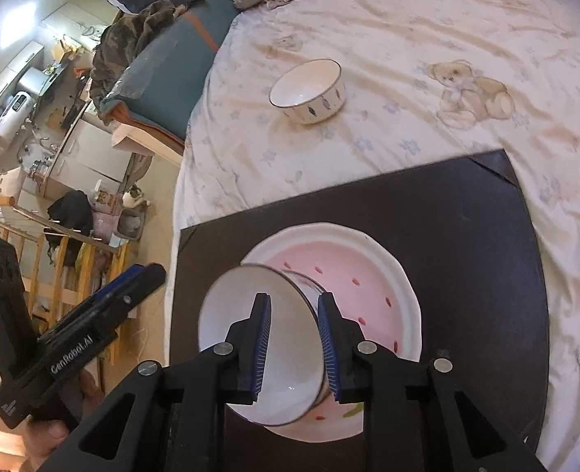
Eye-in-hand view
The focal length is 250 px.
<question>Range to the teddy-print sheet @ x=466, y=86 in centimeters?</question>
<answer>Looks like 21.5 centimeters.</answer>
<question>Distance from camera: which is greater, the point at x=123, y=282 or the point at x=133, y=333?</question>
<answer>The point at x=133, y=333 is farther.</answer>
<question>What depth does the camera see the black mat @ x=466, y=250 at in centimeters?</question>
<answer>18.6 centimeters from the camera.</answer>
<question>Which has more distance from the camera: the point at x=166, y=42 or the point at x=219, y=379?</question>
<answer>Probably the point at x=166, y=42.</answer>
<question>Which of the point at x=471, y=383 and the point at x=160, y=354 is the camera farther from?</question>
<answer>The point at x=160, y=354 is further.</answer>
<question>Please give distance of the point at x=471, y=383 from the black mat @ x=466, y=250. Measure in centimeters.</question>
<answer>Close to 11.9 centimeters.</answer>
